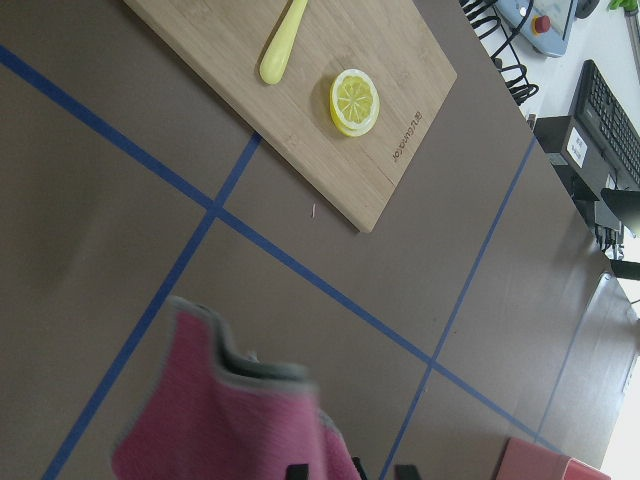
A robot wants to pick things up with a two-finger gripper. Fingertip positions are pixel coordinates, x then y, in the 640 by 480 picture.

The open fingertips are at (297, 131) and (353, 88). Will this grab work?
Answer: No

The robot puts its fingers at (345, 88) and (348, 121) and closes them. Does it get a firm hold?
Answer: No

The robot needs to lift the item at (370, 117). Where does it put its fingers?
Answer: [[340, 60], [352, 146]]

